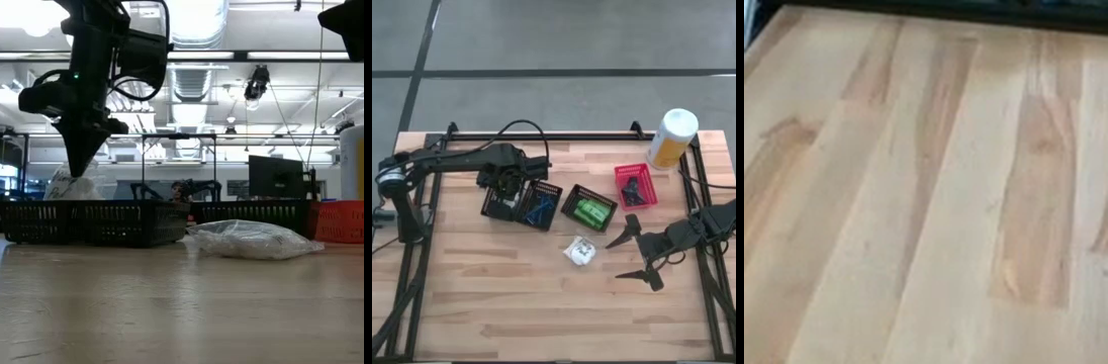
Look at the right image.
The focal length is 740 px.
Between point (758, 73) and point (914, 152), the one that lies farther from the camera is point (758, 73).
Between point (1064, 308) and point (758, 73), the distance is 32.2 cm.
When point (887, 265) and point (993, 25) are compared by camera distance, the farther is point (993, 25).
